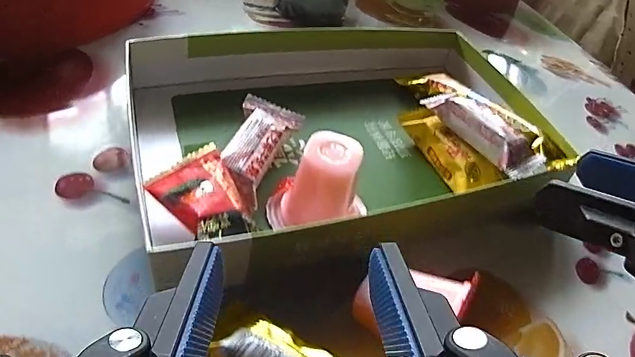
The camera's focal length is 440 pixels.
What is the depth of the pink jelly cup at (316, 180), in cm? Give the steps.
Real size ≈ 2.6 cm
Edges: (295, 176), (354, 187)
Size in the image = √((354 - 295)² + (187 - 176)²) = 60 px
Distance from the camera = focal length × real size / size in the image = 440 × 2.6 / 60 = 19.1 cm
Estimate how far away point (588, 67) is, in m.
0.426
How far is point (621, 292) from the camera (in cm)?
20.0
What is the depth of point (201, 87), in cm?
27.5
